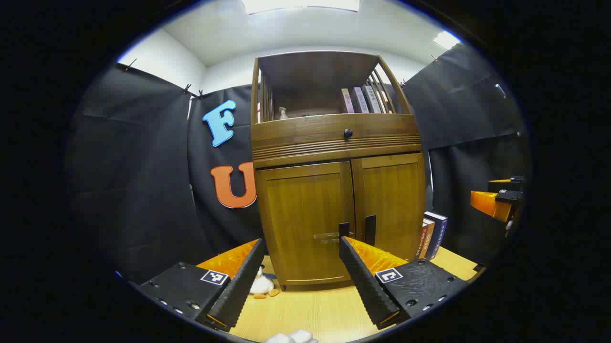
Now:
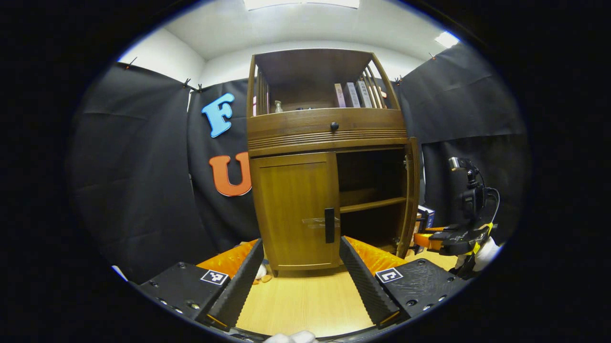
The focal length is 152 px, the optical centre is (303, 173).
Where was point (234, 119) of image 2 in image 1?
[236, 128]
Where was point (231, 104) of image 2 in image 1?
[233, 111]
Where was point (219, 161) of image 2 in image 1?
[221, 171]
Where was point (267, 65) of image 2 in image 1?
[270, 69]
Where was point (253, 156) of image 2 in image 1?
[259, 168]
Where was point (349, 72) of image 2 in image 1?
[355, 76]
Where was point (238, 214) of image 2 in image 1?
[242, 227]
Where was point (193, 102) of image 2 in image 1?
[193, 109]
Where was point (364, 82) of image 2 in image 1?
[371, 87]
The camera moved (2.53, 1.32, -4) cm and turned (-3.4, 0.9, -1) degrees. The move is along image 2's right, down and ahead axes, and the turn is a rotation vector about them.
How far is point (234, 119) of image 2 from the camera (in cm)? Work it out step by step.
Match in image 1: (236, 128)
Lens distortion: too large to triangulate
Depth ~ 91.0 cm
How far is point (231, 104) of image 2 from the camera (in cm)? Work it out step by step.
Match in image 1: (233, 111)
Lens distortion: too large to triangulate
Depth ~ 90.4 cm
